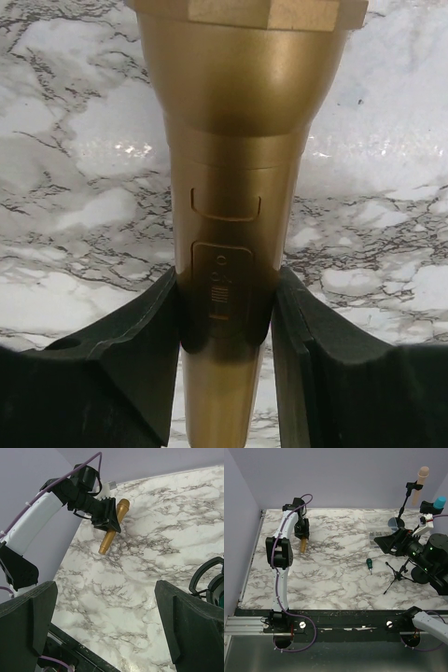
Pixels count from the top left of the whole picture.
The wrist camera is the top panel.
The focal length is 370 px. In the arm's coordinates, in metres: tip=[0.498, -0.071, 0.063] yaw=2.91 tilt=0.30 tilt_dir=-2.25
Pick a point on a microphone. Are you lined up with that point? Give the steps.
Microphone: pixel (236, 168)
Spot straight below the gripper: (232, 274)
Offset right in the image ≈ 0.001 m
Offset up in the image ≈ 0.063 m
Image right, in the arm's axes = (cos(yaw), sin(yaw)) = (cos(2.91), sin(2.91)) = (-0.973, 0.230)
Image up, in the arm's axes = (-sin(yaw), cos(yaw)) = (-0.230, -0.973)
Move = offset right × image right + offset up × image up = 0.001 × (-0.973, 0.230) + 0.063 × (-0.230, -0.973) = (-0.015, -0.061) m
New position = tip + move = (0.498, -0.071) + (-0.015, -0.061) = (0.483, -0.132) m
Length of the move = √((-0.015)² + (-0.061)²) = 0.063 m
Lined up (within 0.02 m)? 0.063 ≥ 0.02, so no
